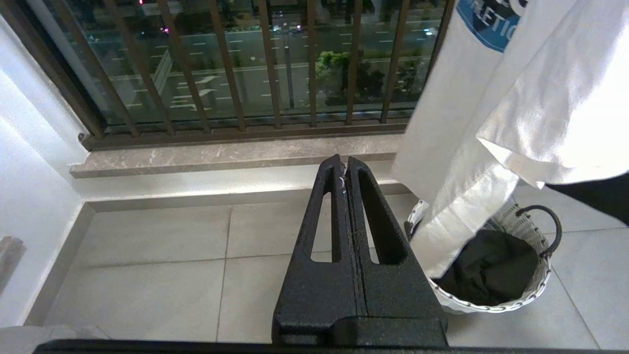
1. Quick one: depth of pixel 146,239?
Along the camera's viewing axis, pixel 146,239 is 1.247 meters out.
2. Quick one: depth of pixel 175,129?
Along the camera's viewing axis, pixel 175,129 is 1.152 meters out.
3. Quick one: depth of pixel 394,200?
Along the camera's viewing axis, pixel 394,200 is 1.336 meters out.
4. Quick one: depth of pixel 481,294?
Along the camera's viewing axis, pixel 481,294 is 0.845 meters out.
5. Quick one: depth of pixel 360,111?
Along the camera's viewing axis, pixel 360,111 is 1.175 meters out.
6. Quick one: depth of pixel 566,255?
Along the camera's viewing axis, pixel 566,255 is 1.204 meters out.
